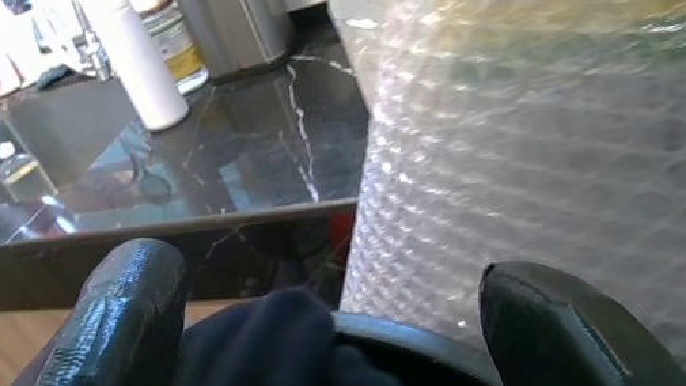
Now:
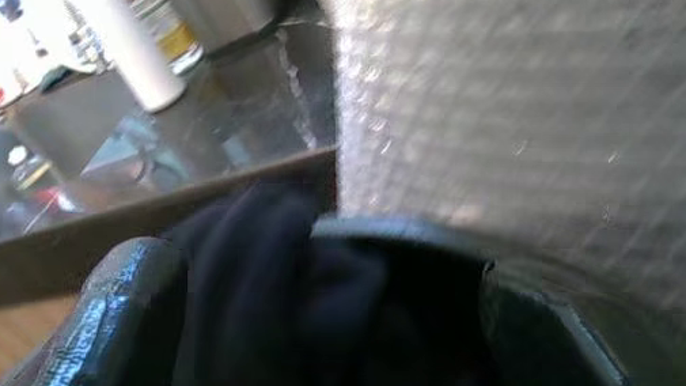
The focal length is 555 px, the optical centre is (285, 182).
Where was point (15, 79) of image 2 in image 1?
[14, 72]
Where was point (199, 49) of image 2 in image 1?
[205, 72]
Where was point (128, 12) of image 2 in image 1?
[140, 28]
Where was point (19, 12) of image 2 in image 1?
[27, 6]
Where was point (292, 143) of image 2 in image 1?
[296, 190]
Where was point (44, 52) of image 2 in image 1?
[47, 50]
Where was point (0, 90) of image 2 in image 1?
out of view
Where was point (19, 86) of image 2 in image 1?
[17, 79]
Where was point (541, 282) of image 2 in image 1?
on the gripper
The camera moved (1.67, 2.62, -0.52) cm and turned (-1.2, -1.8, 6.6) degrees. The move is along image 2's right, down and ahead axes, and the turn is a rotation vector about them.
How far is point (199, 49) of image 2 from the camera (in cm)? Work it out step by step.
In image 1: (205, 72)
Lens distortion: small
Corrected for the turn = (205, 72) rotated by (1.2, 1.8, -6.6) degrees = (210, 69)
Parallax in y = 69 - 49 = 20 px
Pixels from centre = 69 - 182 = -113 px
Depth = (focal length * move down - pixels from centre * move ahead) / parallax = (555 * 2.62 - (-113) * (-0.52)) / 20 = (1454.1 - 58.76) / 20 = 1395.34 / 20 = 69.8 cm
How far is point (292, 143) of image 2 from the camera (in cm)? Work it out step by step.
In image 1: (296, 190)
Lens distortion: small
Corrected for the turn = (296, 190) rotated by (1.2, 1.8, -6.6) degrees = (314, 176)
Parallax in y = 176 - 143 = 33 px
Pixels from centre = 176 - 182 = -6 px
Depth = (focal length * move down - pixels from centre * move ahead) / parallax = (555 * 2.62 - (-6) * (-0.52)) / 33 = (1454.1 - 3.12) / 33 = 1450.98 / 33 = 44.0 cm
